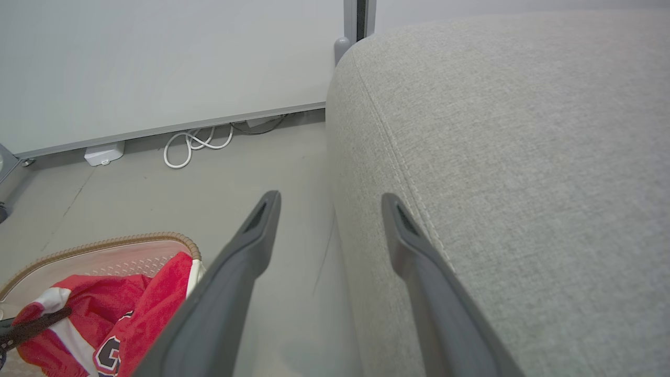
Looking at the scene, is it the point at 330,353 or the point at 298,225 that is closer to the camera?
the point at 330,353

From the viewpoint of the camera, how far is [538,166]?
14.3 centimetres

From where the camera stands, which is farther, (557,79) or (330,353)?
(330,353)

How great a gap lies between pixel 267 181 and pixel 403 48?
456mm

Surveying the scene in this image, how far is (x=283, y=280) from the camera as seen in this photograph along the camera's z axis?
471 millimetres

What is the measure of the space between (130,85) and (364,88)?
2.022ft

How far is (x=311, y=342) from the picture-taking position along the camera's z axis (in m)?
0.40

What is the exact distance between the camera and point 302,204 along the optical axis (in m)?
0.58

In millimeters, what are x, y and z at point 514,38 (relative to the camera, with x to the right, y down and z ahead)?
(183, -149, 247)

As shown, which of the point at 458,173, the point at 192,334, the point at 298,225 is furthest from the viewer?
the point at 298,225

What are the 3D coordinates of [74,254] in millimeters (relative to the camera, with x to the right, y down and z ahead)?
(-377, 100, 355)

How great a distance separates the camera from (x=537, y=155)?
0.485 ft

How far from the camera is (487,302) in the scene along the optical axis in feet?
0.38

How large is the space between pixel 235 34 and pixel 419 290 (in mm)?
649

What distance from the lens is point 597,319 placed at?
9.6 cm

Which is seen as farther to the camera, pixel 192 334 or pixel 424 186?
pixel 424 186

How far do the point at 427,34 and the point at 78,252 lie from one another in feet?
1.81

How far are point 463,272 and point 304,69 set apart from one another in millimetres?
629

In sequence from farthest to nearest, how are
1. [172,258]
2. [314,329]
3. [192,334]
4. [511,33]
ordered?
[314,329], [172,258], [511,33], [192,334]

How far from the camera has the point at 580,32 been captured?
245 millimetres

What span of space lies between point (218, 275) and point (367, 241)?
0.457 ft

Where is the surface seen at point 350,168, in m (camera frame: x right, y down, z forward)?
(0.017, -0.017, 0.244)

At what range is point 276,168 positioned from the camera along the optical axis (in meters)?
0.67
